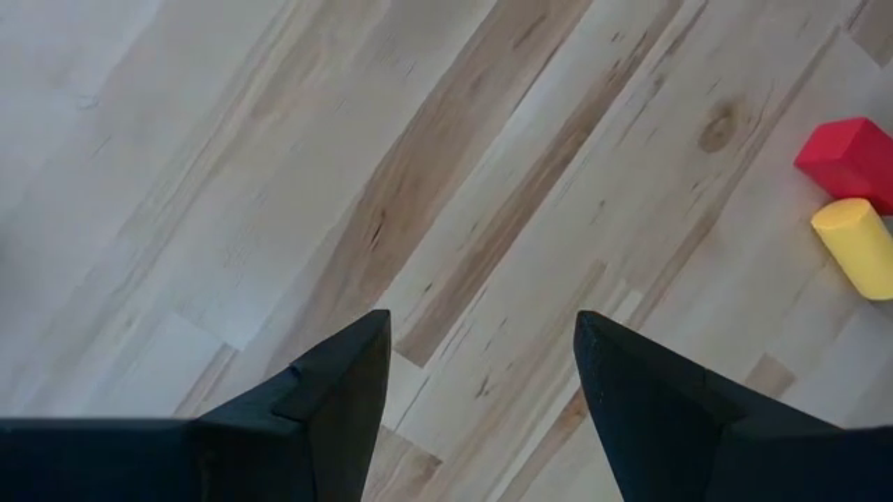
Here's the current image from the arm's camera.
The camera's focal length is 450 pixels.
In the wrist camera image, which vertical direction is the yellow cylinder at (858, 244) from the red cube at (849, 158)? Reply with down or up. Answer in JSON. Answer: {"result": "down"}
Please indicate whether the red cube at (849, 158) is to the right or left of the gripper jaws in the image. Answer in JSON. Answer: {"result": "right"}
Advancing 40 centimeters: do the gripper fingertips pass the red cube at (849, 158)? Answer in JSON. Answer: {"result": true}
